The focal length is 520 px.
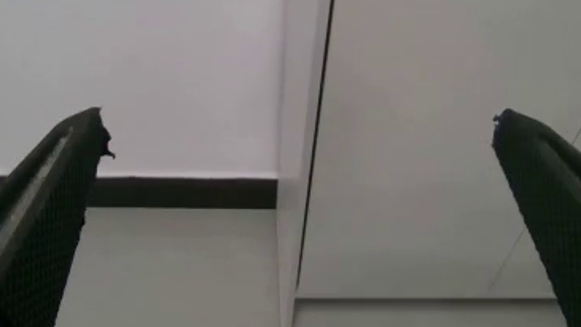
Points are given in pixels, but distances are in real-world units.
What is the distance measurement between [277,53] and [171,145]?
0.716 feet

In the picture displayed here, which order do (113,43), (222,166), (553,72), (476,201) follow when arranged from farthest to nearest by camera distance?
(222,166) → (113,43) → (476,201) → (553,72)

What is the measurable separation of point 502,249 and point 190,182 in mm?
450

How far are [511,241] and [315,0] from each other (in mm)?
365

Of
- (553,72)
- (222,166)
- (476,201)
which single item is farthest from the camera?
(222,166)

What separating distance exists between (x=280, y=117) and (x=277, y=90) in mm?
43

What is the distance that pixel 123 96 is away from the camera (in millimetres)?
688

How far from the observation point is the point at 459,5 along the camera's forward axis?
0.36 meters

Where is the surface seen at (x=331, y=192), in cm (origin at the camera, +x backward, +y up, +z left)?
(-48.7, -2.7, -3.6)

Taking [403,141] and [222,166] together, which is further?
[222,166]

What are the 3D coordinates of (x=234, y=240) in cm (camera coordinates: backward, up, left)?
(-80.6, -11.9, 9.1)

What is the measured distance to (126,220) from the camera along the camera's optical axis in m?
0.81

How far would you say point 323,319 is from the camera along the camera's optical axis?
713mm

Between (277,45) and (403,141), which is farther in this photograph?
(277,45)

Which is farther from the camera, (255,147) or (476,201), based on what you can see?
(255,147)

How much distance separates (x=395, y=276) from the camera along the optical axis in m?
0.60

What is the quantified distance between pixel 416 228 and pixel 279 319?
0.29 m

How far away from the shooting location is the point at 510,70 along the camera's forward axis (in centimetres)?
40.8

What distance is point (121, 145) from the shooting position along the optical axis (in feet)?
2.43

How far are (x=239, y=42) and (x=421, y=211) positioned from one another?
0.31 meters

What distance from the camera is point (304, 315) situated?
0.71 metres

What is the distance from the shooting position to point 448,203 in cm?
51.5

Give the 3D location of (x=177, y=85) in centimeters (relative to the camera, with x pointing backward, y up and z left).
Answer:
(-68.3, 10.5, 15.5)
